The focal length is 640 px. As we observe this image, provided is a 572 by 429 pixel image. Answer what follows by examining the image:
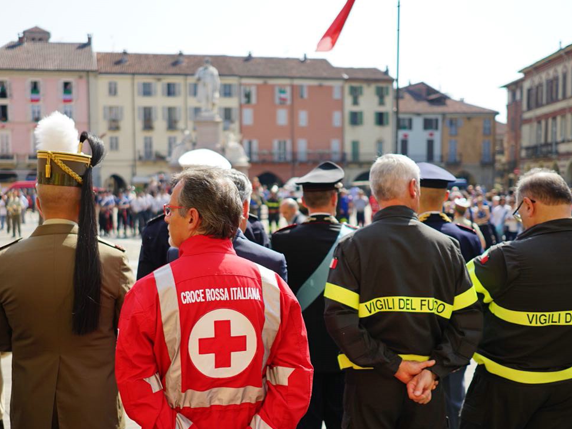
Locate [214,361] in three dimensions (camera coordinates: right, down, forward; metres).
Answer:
(-0.27, 0.55, 2.39)

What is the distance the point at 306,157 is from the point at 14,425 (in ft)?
205

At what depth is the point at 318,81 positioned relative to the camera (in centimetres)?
6481

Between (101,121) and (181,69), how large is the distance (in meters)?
8.91

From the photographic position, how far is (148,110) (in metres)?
59.3

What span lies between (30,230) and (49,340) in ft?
92.1

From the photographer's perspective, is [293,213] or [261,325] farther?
[293,213]

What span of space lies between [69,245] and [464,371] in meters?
2.49

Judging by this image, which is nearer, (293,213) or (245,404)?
(245,404)

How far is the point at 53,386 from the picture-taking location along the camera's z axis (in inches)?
113

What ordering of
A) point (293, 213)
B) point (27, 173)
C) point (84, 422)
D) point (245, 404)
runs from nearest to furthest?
point (245, 404) → point (84, 422) → point (293, 213) → point (27, 173)

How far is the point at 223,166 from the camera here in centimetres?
407

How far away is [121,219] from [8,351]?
2781 cm

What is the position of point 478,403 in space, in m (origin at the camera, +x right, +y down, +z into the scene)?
(1.04, 1.03, 3.56)

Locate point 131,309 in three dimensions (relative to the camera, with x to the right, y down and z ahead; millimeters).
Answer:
(-581, 358, 2372)

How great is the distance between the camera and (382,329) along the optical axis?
10.7 ft

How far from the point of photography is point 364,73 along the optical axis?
68340 mm

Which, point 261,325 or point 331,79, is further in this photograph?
point 331,79

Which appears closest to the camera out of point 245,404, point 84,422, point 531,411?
point 245,404

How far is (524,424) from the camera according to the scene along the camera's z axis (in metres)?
3.44

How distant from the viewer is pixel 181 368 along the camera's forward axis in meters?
2.39

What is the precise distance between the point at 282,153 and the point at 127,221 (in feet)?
119

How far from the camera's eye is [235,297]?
7.89ft
